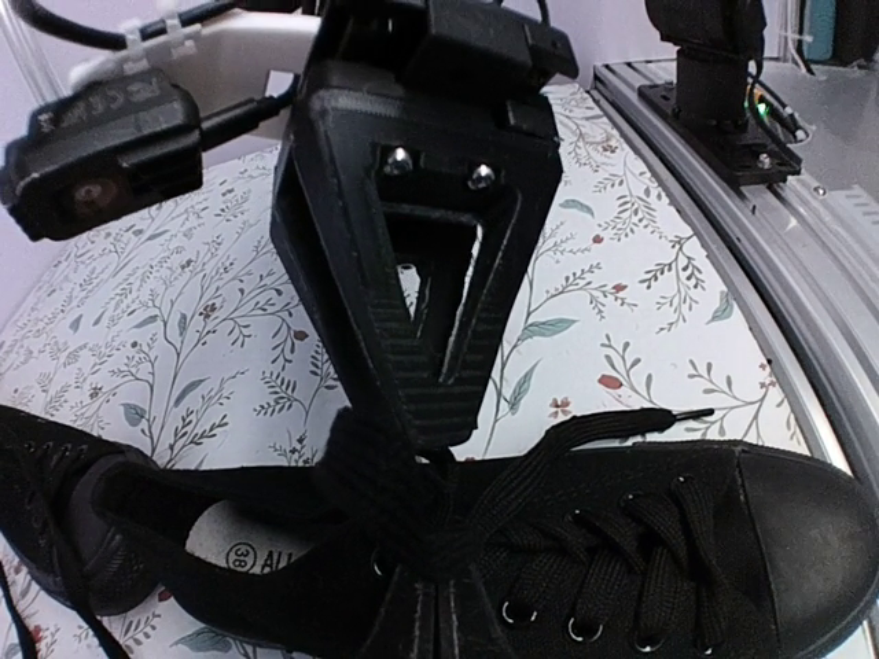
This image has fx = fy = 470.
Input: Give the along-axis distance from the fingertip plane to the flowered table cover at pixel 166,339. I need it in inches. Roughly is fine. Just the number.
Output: 8
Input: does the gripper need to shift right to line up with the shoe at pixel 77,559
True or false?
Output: false
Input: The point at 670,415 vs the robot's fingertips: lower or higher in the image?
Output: higher
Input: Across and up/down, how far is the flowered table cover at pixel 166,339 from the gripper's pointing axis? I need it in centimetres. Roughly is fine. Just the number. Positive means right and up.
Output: [-19, -5]
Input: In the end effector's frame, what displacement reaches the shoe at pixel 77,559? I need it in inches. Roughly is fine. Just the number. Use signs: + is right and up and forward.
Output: [-6, -2, 1]
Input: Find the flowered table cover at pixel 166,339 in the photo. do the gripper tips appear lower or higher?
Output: lower
